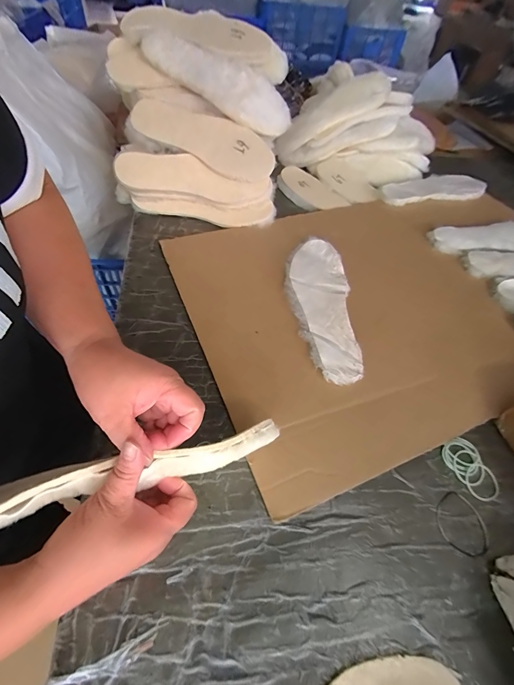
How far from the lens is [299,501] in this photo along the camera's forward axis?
35.6cm

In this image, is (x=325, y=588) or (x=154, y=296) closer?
(x=325, y=588)

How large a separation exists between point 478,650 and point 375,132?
0.920 metres

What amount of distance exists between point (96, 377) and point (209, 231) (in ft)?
1.491

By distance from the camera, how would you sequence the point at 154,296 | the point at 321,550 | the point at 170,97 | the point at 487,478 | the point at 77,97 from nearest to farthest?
the point at 321,550 < the point at 487,478 < the point at 154,296 < the point at 170,97 < the point at 77,97

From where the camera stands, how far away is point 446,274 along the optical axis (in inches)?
24.01

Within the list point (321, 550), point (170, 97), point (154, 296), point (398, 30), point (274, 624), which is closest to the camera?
point (274, 624)

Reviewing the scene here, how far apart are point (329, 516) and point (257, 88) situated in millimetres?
697

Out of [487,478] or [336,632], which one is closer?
[336,632]

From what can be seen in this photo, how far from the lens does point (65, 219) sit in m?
0.329

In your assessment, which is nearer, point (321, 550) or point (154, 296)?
point (321, 550)

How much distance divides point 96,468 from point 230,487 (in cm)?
15.5

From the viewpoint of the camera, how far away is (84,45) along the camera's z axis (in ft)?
3.112

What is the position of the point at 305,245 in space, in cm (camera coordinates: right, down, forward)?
(9.0, -17.9, 58.5)

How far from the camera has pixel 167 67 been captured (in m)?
0.555

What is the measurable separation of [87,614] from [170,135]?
2.287 feet

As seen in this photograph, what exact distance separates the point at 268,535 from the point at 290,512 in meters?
0.032

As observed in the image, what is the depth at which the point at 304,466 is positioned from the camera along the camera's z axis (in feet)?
1.247

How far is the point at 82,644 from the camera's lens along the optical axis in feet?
0.875

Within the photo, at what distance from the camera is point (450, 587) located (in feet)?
1.059

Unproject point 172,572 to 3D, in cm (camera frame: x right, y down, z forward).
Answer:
(-8.1, 22.1, 30.4)

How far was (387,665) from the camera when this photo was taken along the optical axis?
278mm

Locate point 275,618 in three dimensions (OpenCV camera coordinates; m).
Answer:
(0.017, 0.256, 0.294)
